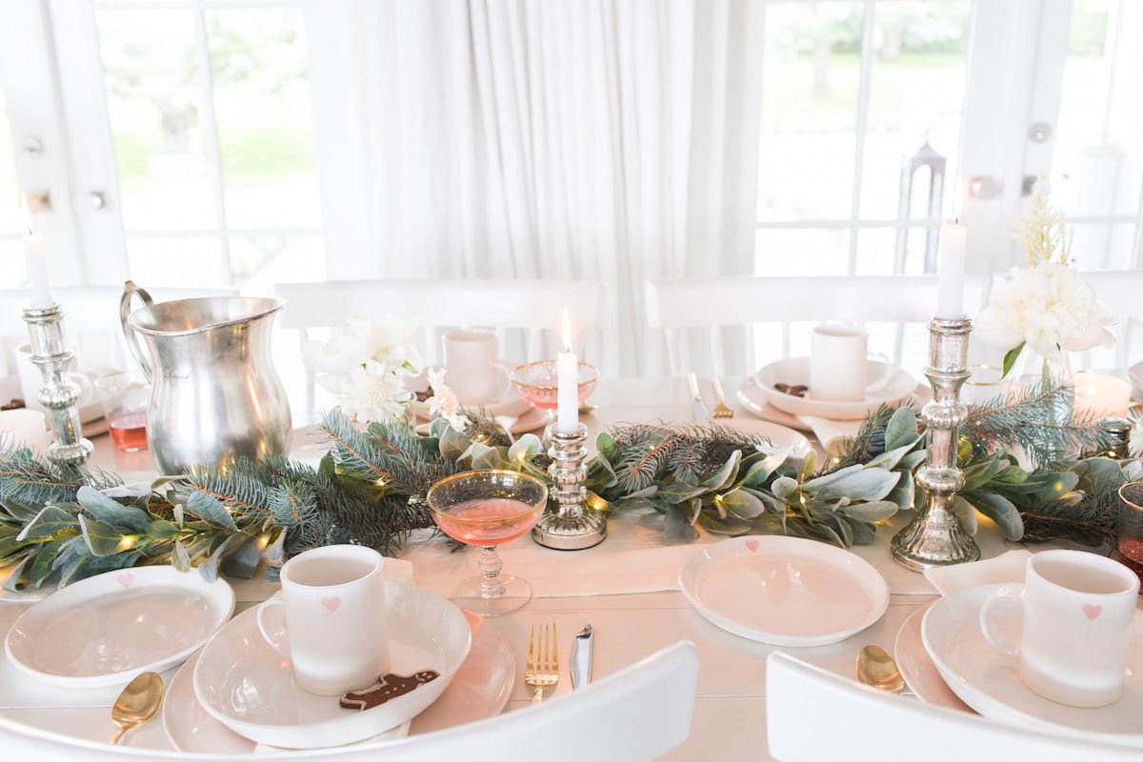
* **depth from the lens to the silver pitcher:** 135 centimeters
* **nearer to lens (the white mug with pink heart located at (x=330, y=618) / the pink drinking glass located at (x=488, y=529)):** the white mug with pink heart
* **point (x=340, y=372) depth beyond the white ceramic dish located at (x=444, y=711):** 41 centimeters
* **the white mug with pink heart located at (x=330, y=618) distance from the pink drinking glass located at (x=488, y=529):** 20 centimeters
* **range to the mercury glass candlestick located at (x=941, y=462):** 129 centimeters
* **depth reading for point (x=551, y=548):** 134 centimeters
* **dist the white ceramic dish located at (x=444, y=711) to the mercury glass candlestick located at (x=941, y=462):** 50 centimeters
